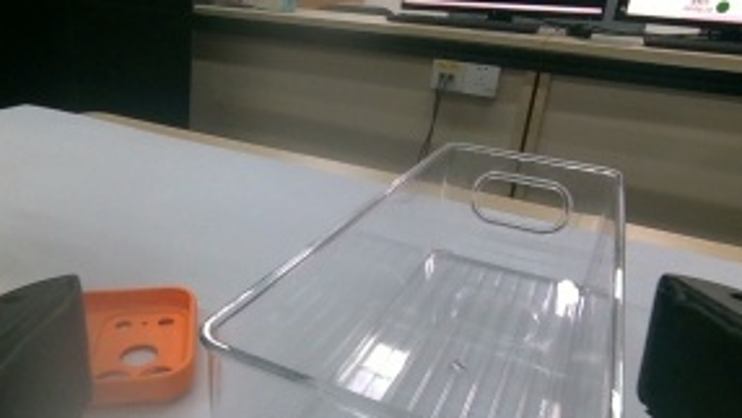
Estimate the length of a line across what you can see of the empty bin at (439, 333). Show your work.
True span: about 10.4 cm
Edge pixels: (208, 354), (621, 354)
Span in the image = 621 - 208 = 413 px
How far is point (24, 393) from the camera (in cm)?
6.8
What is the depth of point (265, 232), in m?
0.385
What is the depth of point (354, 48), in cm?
152.0
